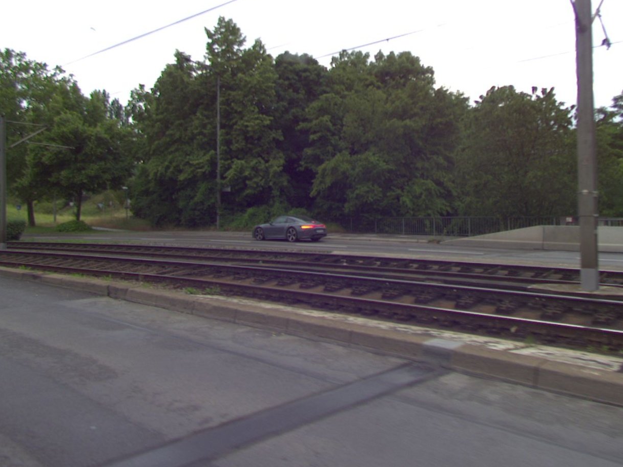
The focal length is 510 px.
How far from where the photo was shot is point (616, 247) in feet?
57.3

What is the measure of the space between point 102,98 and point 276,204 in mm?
22899

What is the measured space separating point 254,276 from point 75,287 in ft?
11.7

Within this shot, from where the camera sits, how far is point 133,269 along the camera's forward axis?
563 inches

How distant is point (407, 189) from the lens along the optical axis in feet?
101

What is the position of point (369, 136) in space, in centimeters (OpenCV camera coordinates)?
(368, -590, 3174)

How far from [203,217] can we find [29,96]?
23965mm

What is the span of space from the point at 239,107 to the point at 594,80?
29.6 meters

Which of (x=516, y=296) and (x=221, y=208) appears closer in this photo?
(x=516, y=296)

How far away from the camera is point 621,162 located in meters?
23.0

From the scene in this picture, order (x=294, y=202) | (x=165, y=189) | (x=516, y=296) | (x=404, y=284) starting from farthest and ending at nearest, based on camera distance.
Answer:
1. (x=165, y=189)
2. (x=294, y=202)
3. (x=404, y=284)
4. (x=516, y=296)

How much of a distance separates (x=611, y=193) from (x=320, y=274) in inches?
676

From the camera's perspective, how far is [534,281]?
9919mm

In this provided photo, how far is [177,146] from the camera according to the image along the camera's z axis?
38.0 m

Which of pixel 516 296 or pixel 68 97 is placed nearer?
pixel 516 296

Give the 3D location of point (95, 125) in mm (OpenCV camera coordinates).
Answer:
(-19078, -9334, 45797)

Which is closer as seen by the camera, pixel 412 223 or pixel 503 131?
pixel 503 131

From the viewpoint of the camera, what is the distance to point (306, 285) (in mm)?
10148

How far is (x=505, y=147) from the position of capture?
77.3ft

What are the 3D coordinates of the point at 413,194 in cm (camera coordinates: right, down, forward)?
(619, -230, 3060)

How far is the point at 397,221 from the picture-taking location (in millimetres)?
30624

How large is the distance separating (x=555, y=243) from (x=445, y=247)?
4571 mm

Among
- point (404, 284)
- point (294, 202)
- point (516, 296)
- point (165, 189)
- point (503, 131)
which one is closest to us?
point (516, 296)
